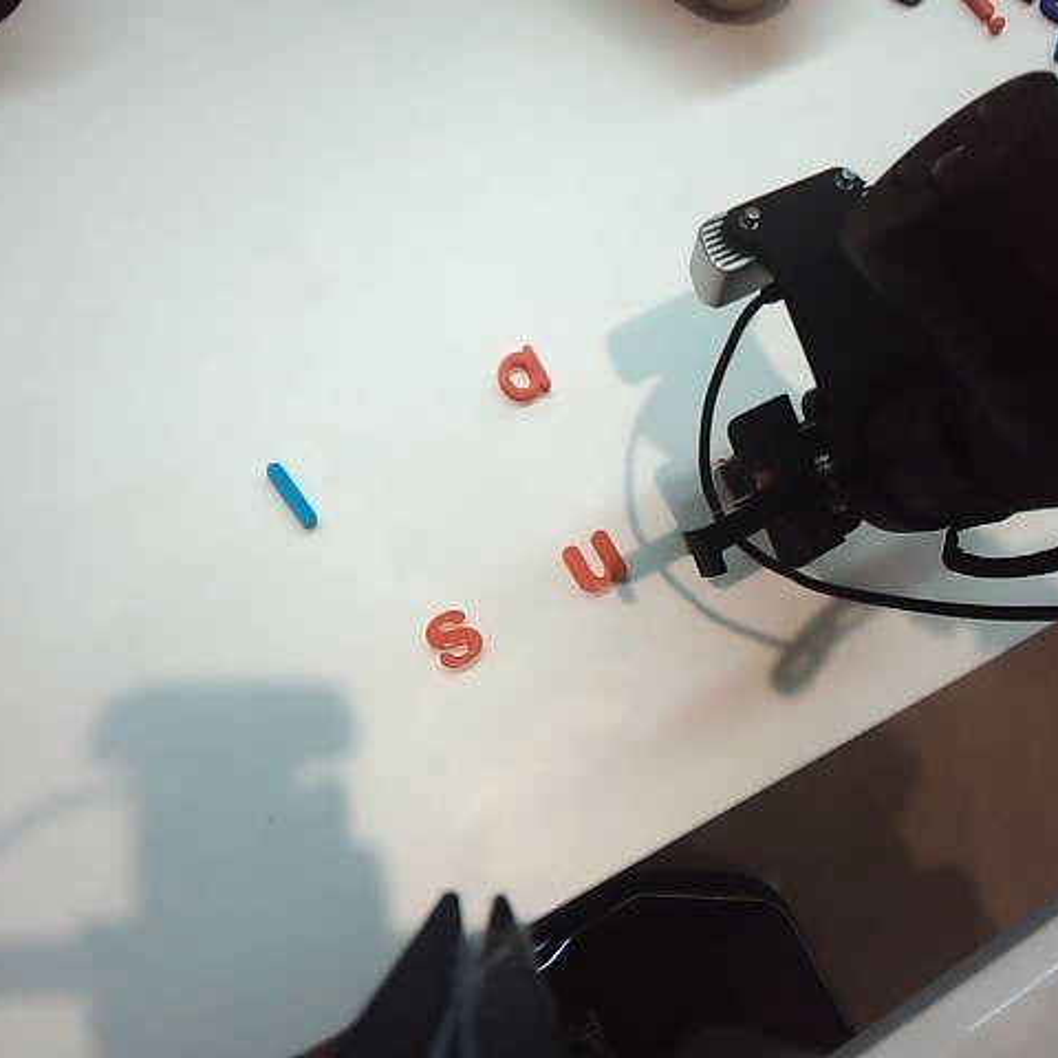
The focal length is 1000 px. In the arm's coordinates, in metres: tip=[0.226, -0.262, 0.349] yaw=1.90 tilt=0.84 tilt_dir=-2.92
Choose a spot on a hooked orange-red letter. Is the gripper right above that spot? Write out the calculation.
Hooked orange-red letter: at (459, 640)
Going straight down, the gripper lands at: (440, 888)
Error right in the picture ≈ 0.002 m
Error up in the picture ≈ 0.098 m
Picture right, in the arm's axes = (cos(yaw), sin(yaw)) = (cos(1.90), sin(1.90)) = (-0.323, 0.946)
Picture up, in the arm's axes = (-sin(yaw), cos(yaw)) = (-0.946, -0.323)
Move = error right · picture right + error up · picture up = 0.002 · (-0.323, 0.946) + 0.098 · (-0.946, -0.323) = (-0.093, -0.030) m
New position = tip + move = (0.226, -0.262) + (-0.093, -0.030) = (0.133, -0.292) m
Distance to move = √((-0.093)² + (-0.030)²) = 0.098 m
Lined up (within 0.02 m)? 0.098 ≥ 0.02, so no
